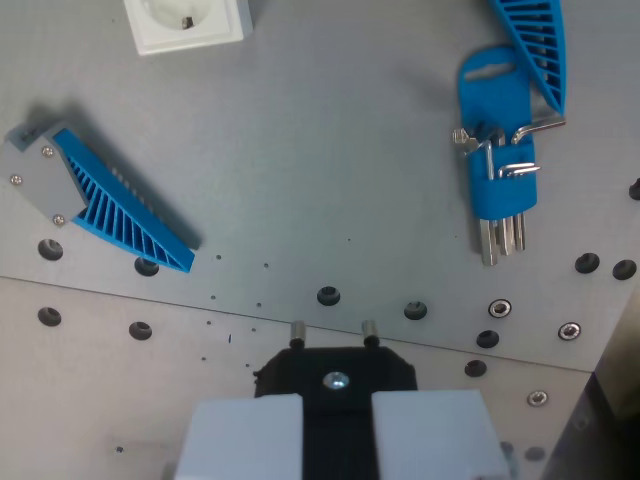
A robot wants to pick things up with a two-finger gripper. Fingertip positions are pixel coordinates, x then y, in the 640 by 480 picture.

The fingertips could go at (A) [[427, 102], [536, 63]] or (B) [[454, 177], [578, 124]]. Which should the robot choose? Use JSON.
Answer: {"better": "B", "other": "slips"}

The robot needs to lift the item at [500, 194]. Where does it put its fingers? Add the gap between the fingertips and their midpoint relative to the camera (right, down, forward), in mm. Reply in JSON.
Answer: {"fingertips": [[452, 195], [550, 162]], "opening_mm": 69, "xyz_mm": [124, -46, 425]}

